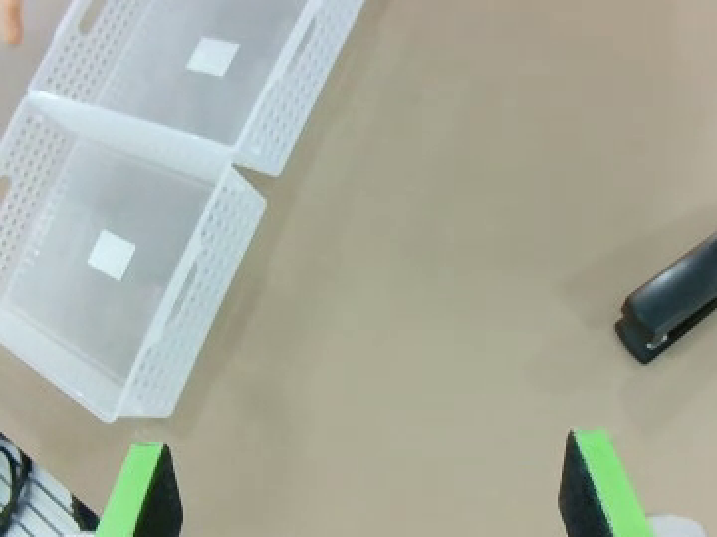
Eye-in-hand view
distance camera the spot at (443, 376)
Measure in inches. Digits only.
19

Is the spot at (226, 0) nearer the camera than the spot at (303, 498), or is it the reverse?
spot at (303, 498)

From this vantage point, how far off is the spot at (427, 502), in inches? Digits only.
18

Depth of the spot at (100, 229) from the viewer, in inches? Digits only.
26

